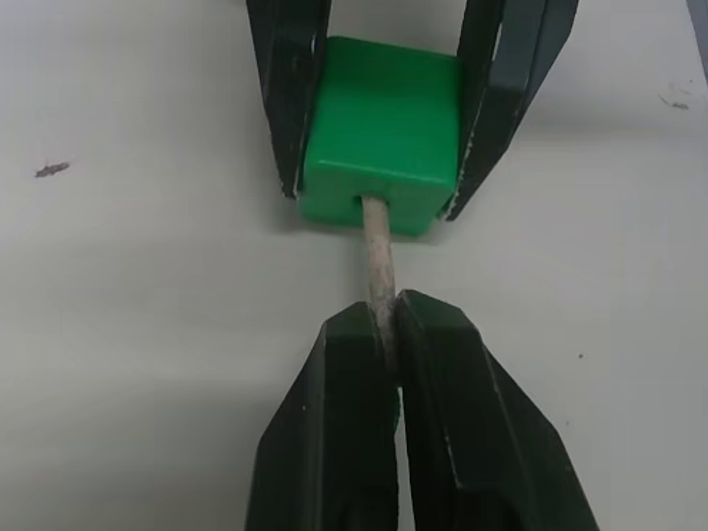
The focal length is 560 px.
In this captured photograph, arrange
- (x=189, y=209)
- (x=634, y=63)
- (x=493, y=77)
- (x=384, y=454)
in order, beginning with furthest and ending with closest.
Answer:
(x=634, y=63)
(x=189, y=209)
(x=493, y=77)
(x=384, y=454)

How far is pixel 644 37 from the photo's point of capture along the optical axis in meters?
0.16

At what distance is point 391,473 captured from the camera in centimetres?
6.0

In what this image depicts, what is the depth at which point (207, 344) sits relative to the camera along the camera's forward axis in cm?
11.2

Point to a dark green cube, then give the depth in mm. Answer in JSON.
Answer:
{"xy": [383, 137], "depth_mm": 105}

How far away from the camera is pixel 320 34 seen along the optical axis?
98 millimetres

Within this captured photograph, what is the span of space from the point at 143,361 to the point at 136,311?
0.01 m

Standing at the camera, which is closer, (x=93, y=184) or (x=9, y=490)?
(x=9, y=490)

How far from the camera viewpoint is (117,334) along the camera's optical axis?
0.367ft

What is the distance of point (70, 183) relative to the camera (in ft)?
0.41

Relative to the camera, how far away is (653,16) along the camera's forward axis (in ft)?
0.53

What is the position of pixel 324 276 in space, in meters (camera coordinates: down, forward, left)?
(0.002, 0.120, 0.006)

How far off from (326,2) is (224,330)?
65mm

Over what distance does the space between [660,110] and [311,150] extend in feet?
0.33

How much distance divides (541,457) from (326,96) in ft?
0.24

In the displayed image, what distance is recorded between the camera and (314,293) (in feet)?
0.39

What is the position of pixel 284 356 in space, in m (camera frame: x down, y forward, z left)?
(0.018, 0.113, 0.014)

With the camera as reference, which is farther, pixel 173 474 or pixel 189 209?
pixel 189 209
